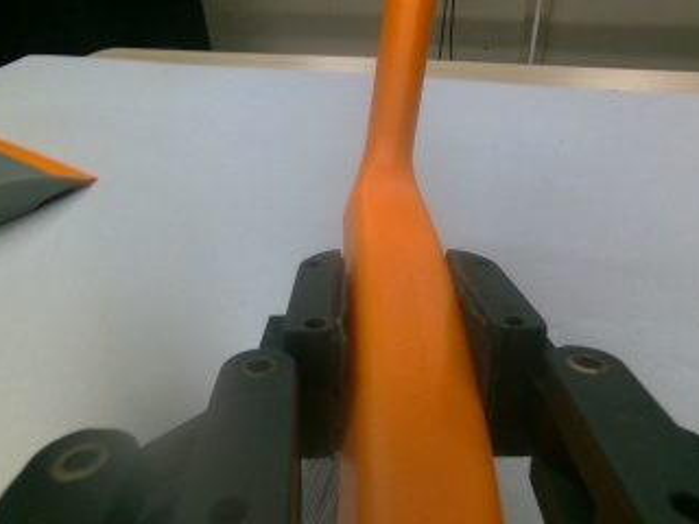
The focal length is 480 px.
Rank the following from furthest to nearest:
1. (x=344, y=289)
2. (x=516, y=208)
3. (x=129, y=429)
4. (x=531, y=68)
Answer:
(x=531, y=68) > (x=516, y=208) > (x=129, y=429) > (x=344, y=289)

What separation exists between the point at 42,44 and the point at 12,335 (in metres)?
0.929

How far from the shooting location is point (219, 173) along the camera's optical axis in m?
0.281

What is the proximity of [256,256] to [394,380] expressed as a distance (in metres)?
0.149

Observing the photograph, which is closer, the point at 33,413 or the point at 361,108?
the point at 33,413

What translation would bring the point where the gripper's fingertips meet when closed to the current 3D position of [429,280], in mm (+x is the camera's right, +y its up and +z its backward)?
(7, 4, 15)

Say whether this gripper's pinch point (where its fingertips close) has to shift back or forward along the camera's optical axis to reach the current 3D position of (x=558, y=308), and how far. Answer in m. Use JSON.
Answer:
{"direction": "forward", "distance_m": 0.064}

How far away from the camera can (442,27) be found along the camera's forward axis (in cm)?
134.5

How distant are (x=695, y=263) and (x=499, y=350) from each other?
0.162 meters

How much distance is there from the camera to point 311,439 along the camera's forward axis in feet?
0.257

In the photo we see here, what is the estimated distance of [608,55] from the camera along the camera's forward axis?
4.115ft

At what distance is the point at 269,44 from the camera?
1526 millimetres

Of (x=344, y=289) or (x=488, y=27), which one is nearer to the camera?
(x=344, y=289)

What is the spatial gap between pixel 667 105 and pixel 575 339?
21.6 centimetres

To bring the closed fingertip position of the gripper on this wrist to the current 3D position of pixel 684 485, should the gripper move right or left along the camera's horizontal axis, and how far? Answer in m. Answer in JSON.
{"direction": "right", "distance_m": 0.025}

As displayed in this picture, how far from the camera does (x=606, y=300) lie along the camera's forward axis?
0.584 feet

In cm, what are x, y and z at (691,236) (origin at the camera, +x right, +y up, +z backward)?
(14.6, 1.1, -20.0)

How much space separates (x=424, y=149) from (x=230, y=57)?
1.112ft

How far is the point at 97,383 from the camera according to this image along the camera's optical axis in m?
0.169

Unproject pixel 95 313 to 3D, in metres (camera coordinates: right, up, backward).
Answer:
(-0.107, -0.022, -0.198)

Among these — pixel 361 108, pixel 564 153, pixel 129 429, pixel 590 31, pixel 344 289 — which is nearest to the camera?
pixel 344 289

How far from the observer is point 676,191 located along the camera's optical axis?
0.226m

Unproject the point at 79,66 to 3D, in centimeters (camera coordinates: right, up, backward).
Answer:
(-27.6, 20.0, -48.1)

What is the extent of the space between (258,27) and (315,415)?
164.3 cm

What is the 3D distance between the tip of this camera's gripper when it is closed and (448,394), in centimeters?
3.8

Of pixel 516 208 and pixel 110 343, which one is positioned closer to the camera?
pixel 110 343

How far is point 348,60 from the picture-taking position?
47.5 centimetres
